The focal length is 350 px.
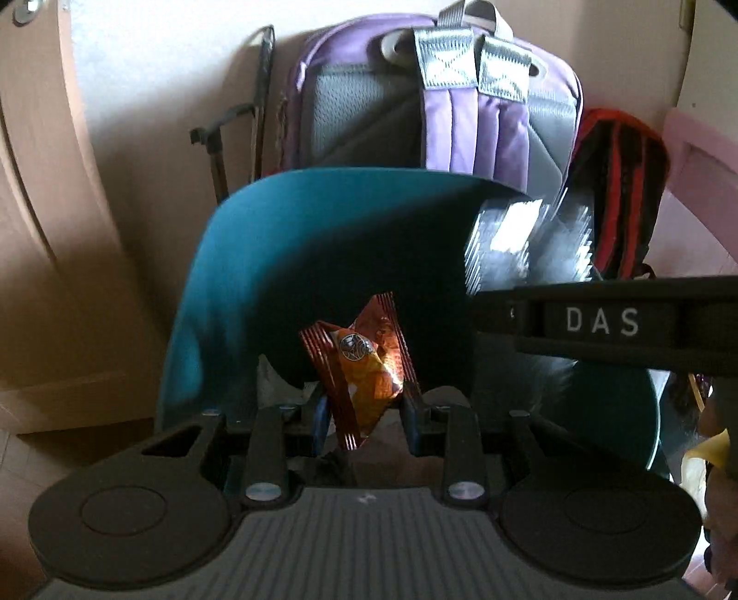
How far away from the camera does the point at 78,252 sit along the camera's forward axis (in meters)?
0.403

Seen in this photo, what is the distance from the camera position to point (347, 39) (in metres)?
0.202

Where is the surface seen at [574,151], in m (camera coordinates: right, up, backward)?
(0.302, 0.224, -0.388)

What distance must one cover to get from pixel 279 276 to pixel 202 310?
0.349 feet

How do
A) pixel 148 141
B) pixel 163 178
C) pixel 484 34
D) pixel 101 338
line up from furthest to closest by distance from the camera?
pixel 101 338
pixel 163 178
pixel 148 141
pixel 484 34

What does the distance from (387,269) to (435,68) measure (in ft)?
0.562

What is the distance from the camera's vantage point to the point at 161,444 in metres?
0.071

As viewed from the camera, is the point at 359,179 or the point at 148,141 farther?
the point at 148,141

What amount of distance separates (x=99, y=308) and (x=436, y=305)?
576mm

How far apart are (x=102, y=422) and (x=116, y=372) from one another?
0.274 meters

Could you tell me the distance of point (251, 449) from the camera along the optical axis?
0.242 ft

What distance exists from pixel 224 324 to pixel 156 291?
542mm

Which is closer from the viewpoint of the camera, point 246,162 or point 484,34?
point 484,34

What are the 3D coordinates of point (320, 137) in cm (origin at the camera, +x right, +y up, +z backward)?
(-3.6, 14.0, -25.6)

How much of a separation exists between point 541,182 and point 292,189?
0.262 metres

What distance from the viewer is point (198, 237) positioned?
21.63 inches

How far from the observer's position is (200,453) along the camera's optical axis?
69mm

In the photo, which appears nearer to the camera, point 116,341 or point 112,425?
point 116,341

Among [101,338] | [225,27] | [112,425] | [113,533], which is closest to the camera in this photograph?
[113,533]

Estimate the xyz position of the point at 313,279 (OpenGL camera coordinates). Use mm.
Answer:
(-41, 23, -279)

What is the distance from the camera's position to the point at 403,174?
0.226m

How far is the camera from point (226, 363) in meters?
0.193

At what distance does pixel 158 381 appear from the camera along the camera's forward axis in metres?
0.677
